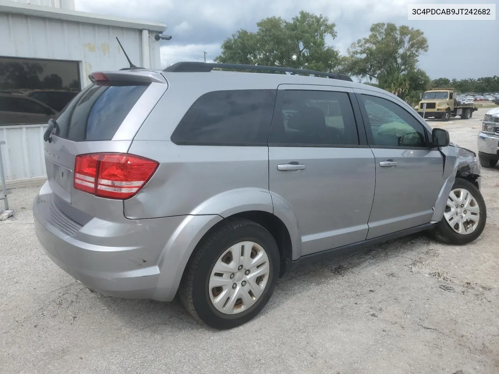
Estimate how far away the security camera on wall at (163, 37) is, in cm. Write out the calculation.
Edge pixels: (154, 37), (172, 36)
Real span ≈ 36.1 cm
Span in the image = √((172 - 154)² + (37 - 36)²) = 18 px
Focal length ≈ 390 px
Distance = focal length · real span / span in the image = 390 · 36.1 / 18 = 782.2 cm
